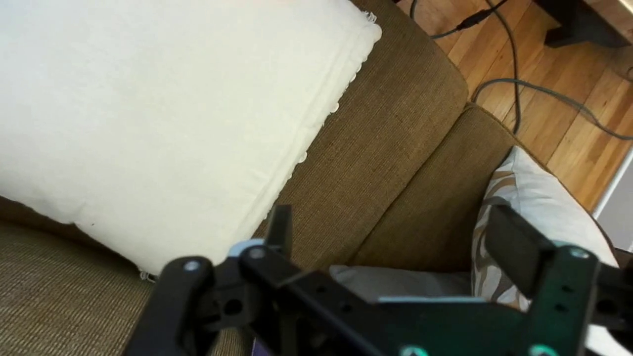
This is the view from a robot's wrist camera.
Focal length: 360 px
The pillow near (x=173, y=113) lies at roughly 42.8 cm from the camera.
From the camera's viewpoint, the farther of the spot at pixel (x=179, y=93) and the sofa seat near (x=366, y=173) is the sofa seat near (x=366, y=173).
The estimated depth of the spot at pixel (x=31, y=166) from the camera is 40.0 cm.
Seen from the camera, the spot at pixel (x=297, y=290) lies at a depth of 8.9 cm.
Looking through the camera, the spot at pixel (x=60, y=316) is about 39.8 cm away.
